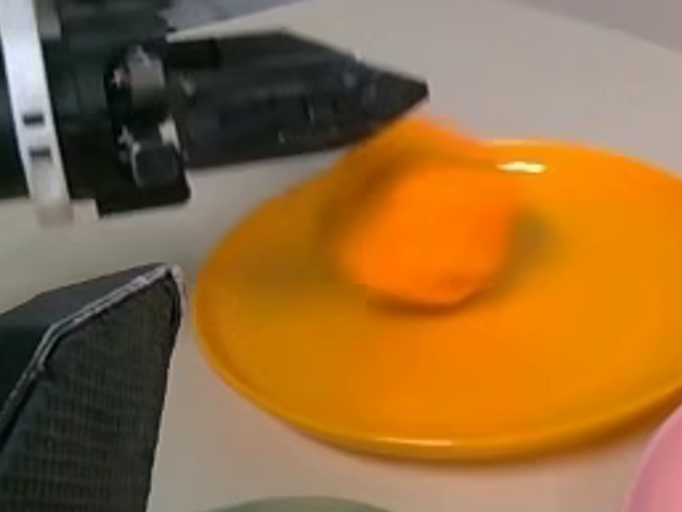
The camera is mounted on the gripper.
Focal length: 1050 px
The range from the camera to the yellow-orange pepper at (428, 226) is 38cm.
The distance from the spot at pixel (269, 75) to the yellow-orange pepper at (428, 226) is 9cm.
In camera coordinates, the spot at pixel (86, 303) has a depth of 9cm.
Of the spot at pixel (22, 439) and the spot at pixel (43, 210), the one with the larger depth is the spot at pixel (43, 210).
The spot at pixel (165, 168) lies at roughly 32cm from the camera.
